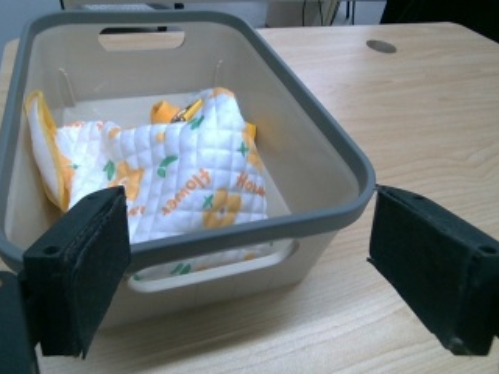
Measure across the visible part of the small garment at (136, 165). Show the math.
Actual size ≈ 13.2 cm
Opposite edges: (39, 167), (262, 163)
Size in pixels = √((262 - 39)² + (167 - 163)²) = 223 px
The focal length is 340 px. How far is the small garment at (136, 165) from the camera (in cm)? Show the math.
Distance from the camera = focal length × actual size / size in pixels = 340 × 13.2 / 223 = 20.1 cm
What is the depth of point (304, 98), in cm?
23.8
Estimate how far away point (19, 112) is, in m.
0.20
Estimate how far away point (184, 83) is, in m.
0.37
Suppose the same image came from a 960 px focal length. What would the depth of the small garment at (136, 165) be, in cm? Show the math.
Distance from the camera = focal length × actual size / size in pixels = 960 × 13.2 / 223 = 56.8 cm
